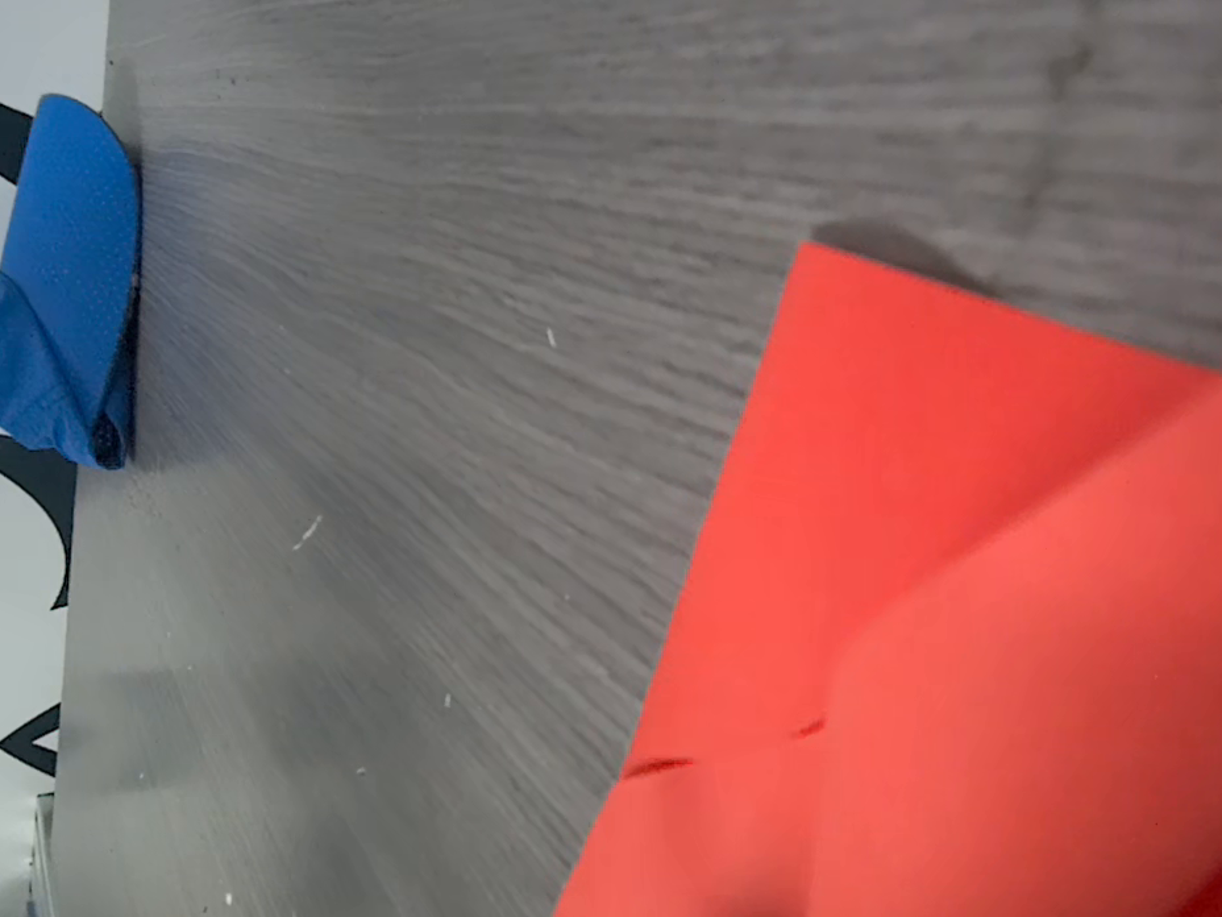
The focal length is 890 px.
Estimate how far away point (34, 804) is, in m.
0.670
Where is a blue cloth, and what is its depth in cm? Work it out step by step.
Pixel: (49, 341)
Edges: (49, 448), (60, 96)
Apparent size = sqrt((60 - 49)**2 + (448 - 96)**2) = 352 px
Physical size ~ 15.1 cm
Depth = focal length * physical size / apparent size = 890 * 15.1 / 352 = 38.2 cm
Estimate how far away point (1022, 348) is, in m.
0.073
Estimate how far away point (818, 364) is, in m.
0.088
